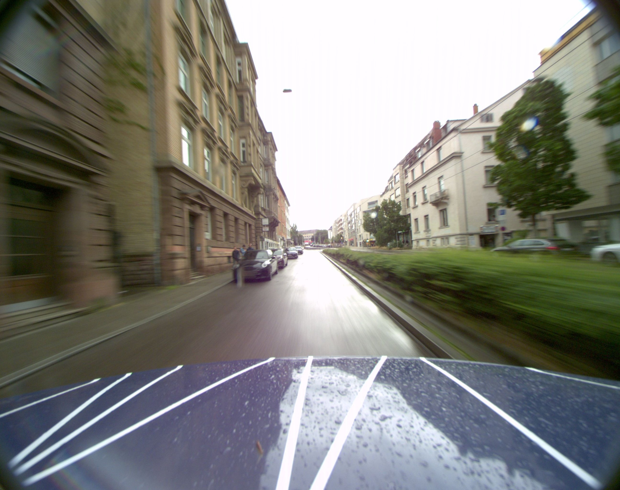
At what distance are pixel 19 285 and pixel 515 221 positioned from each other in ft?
118

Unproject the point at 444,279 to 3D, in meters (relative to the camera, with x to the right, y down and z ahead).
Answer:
(2.34, 0.56, 3.83)

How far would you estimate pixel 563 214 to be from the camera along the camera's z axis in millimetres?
18082

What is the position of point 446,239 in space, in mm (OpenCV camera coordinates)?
(17265, -1018, 27760)

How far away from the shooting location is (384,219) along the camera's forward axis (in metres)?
44.3

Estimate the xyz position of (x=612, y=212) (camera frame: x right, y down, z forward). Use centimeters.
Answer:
(2094, -240, 1514)

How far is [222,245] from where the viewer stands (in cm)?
1374

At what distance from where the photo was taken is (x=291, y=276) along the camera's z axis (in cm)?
1185

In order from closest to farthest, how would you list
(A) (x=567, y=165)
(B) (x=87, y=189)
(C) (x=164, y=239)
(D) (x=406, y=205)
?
(B) (x=87, y=189)
(C) (x=164, y=239)
(A) (x=567, y=165)
(D) (x=406, y=205)

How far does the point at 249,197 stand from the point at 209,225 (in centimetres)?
889

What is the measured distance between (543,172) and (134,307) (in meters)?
23.8

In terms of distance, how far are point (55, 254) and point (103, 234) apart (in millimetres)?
1031

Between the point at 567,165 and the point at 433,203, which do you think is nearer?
the point at 567,165

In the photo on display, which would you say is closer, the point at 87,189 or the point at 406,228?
the point at 87,189

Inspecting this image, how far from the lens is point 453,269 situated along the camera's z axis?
152 inches

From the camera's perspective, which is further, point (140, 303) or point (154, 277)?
point (154, 277)

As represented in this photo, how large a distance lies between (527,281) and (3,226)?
8.80 metres

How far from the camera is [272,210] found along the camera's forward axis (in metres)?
28.6

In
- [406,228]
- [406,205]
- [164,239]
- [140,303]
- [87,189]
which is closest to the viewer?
[87,189]

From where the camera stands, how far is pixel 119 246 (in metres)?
8.81

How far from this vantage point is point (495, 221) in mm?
24821

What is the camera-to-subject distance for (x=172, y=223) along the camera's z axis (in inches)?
349

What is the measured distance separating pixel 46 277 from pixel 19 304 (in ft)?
2.26
